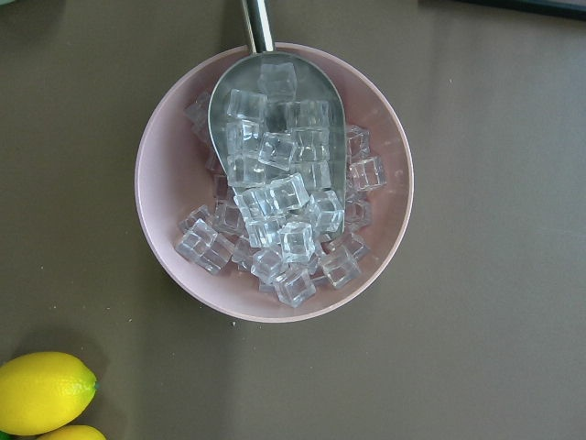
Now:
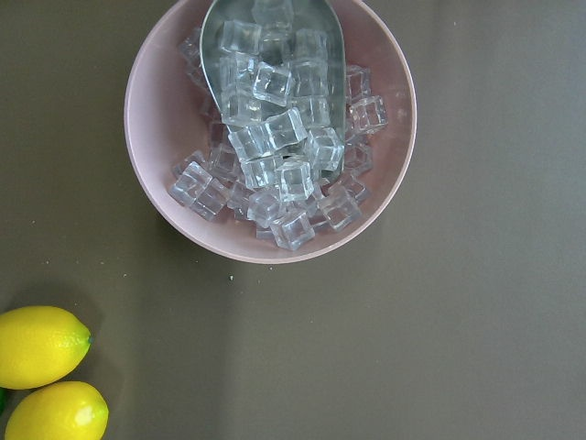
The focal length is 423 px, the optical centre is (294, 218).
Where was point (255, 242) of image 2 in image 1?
[258, 296]
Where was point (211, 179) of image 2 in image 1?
[217, 235]
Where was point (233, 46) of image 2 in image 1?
[239, 113]
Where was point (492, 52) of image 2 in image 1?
[486, 109]
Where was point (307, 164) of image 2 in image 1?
[308, 226]
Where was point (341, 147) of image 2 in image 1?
[341, 211]
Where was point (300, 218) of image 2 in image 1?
[302, 276]
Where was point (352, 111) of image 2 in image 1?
[351, 169]
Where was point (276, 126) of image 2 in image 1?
[280, 190]
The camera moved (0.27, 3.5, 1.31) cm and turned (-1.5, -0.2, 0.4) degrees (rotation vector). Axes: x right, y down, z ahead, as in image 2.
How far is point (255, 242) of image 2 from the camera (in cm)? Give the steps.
Match in image 1: (258, 296)
Lens distortion: small
Corrected for the turn = (258, 296) rotated by (1.5, 0.2, -0.4) degrees = (260, 285)
Disparity in y = 285 - 242 = 43 px
Pixels from centre = 285 - 218 = 67 px
Depth = (focal length * move down - pixels from centre * move ahead) / disparity = (423 * 3.5 - 67 * 1.31) / 43 = (1480.5 - 87.77) / 43 = 1392.73 / 43 = 32.4 cm
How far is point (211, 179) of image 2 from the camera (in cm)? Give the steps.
Match in image 1: (217, 235)
Lens distortion: small
Corrected for the turn = (217, 235) rotated by (1.5, 0.2, -0.4) degrees = (219, 224)
Disparity in y = 224 - 179 = 45 px
Pixels from centre = 224 - 218 = 6 px
Depth = (focal length * move down - pixels from centre * move ahead) / disparity = (423 * 3.5 - 6 * 1.31) / 45 = (1480.5 - 7.86) / 45 = 1472.64 / 45 = 32.7 cm
